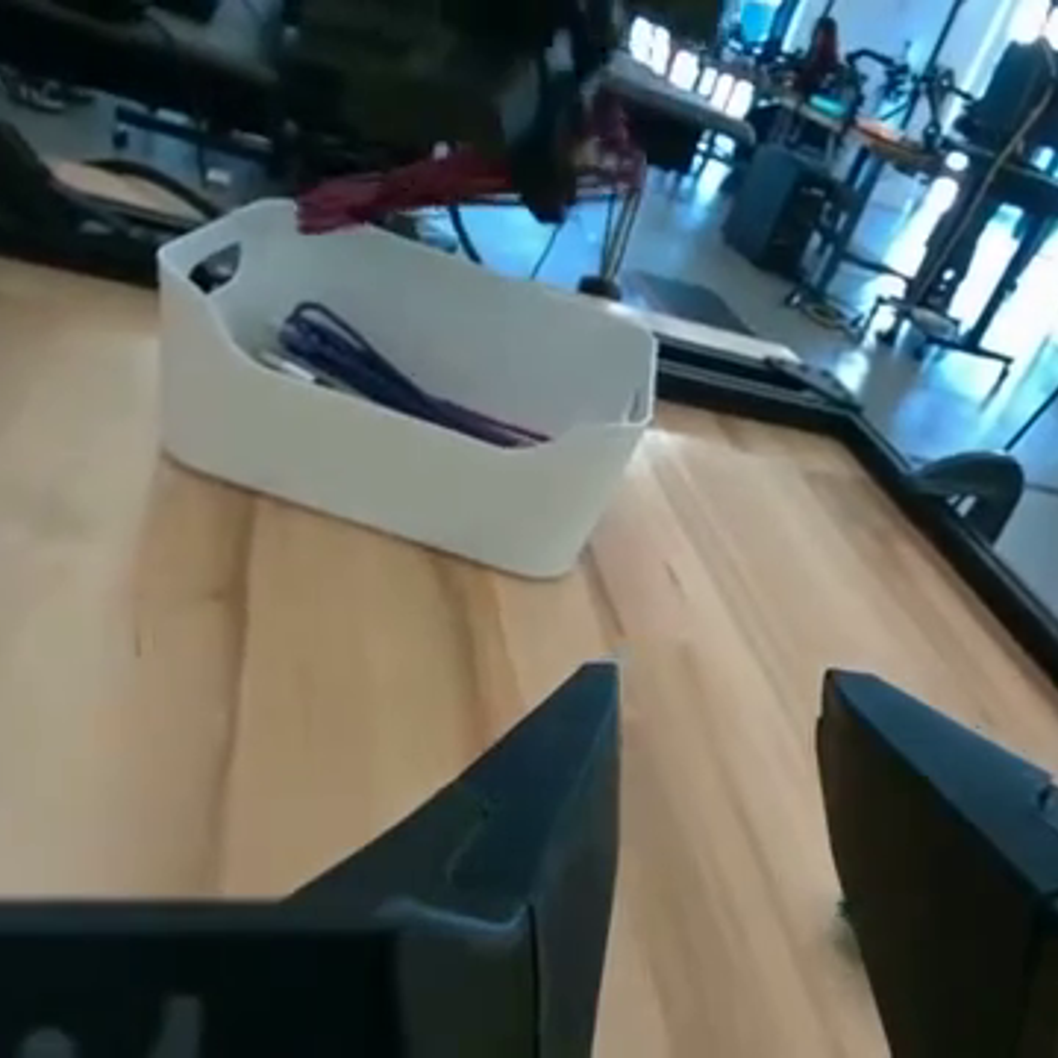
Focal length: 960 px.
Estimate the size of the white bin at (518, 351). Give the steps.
True size ≈ 18.0 cm
Opposite edges: (162, 308), (625, 463)
Apparent size = √((625 − 162)² + (463 − 308)²) = 488 px
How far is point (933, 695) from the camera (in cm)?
44.1
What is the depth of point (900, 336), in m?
4.439
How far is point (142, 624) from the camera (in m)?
0.304
